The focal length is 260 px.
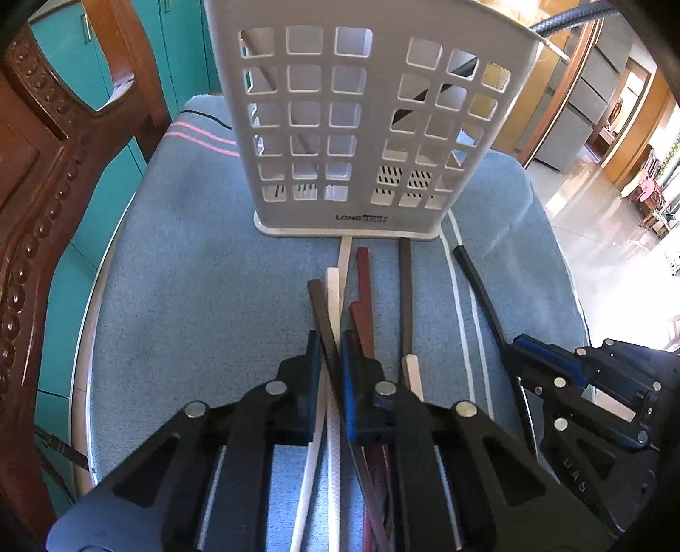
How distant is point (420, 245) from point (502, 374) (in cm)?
10.4

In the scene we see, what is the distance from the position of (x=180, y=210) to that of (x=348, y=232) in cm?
12.5

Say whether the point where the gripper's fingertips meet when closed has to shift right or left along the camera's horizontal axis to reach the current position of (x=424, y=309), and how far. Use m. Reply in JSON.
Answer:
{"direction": "right", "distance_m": 0.057}

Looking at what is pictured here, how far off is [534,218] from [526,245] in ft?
0.133

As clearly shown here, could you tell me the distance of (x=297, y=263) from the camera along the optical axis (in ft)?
0.504

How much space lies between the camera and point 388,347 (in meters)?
0.138

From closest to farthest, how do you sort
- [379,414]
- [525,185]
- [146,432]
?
1. [379,414]
2. [146,432]
3. [525,185]

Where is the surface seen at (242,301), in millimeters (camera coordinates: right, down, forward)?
(-46, 15, 134)

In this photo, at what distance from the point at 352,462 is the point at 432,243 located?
145 millimetres

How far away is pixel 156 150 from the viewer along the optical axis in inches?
7.83

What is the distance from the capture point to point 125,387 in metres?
0.105

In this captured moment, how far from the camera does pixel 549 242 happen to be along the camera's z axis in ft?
0.551

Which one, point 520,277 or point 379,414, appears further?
point 520,277

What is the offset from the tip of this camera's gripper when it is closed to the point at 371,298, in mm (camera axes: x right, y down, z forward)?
(25, -21, 20)

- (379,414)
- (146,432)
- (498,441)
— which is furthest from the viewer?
(146,432)

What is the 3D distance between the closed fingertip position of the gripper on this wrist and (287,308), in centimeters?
2.9

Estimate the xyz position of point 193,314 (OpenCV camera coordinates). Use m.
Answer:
(-0.074, 0.021, 0.128)

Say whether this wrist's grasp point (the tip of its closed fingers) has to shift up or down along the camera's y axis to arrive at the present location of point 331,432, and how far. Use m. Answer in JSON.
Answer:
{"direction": "down", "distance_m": 0.040}

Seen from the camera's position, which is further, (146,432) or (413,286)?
(413,286)

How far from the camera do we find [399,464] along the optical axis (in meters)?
0.051

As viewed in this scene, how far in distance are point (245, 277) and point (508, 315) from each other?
167 millimetres

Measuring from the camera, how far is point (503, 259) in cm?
16.0

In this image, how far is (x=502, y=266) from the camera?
157mm

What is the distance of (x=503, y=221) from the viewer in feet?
0.582

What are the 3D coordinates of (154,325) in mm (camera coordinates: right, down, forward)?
(-101, 29, 125)

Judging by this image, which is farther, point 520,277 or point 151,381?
point 520,277

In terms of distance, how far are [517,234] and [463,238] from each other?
5.6 cm
